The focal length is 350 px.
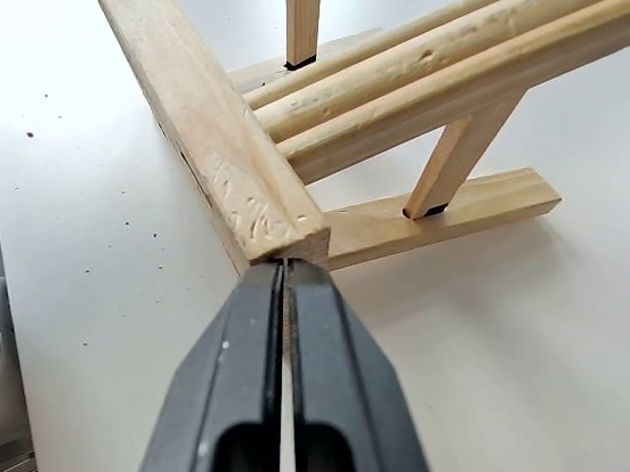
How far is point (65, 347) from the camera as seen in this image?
18.8cm

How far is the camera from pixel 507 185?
24.3cm

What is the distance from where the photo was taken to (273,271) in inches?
3.43

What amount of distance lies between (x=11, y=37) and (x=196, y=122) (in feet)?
1.205

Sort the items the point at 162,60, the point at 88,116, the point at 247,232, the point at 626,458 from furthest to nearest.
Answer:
1. the point at 88,116
2. the point at 626,458
3. the point at 162,60
4. the point at 247,232

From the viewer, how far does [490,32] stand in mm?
108

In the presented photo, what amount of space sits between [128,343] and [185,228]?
81mm

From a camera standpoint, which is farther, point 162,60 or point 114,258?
point 114,258

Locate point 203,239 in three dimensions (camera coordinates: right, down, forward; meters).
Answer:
(-0.075, 0.003, 0.230)

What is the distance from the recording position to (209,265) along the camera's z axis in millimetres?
221

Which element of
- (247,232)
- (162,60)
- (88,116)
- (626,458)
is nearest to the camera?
(247,232)

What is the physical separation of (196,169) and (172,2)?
78 mm

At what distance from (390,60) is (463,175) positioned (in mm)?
99

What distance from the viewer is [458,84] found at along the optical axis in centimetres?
10.6

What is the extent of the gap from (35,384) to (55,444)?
3.4cm

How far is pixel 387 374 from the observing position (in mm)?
63

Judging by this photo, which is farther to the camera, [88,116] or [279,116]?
[88,116]

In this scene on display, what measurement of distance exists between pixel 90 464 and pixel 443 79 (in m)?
0.223

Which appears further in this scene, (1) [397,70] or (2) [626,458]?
(2) [626,458]

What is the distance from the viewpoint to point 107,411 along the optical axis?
0.174 meters

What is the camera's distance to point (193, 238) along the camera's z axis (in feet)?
0.754

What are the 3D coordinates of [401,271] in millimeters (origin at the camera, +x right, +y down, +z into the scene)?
(56, 24, 228)

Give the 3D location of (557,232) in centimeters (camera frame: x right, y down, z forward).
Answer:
(17.0, -0.3, 25.1)
